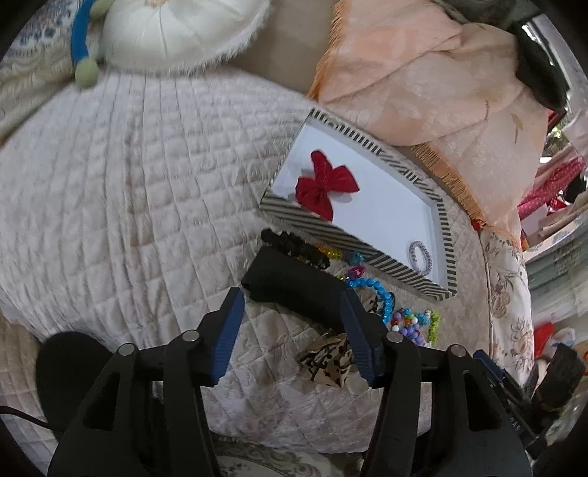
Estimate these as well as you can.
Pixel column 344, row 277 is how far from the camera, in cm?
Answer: approx. 25.1 centimetres
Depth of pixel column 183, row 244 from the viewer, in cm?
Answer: approx. 20.1 centimetres
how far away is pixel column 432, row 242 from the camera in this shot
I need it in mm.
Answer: approx. 372 millimetres
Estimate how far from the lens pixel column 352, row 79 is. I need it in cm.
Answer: approx. 37.5 centimetres
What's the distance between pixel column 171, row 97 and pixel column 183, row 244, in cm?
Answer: approx. 27.4 centimetres
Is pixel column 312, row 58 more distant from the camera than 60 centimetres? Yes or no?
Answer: no
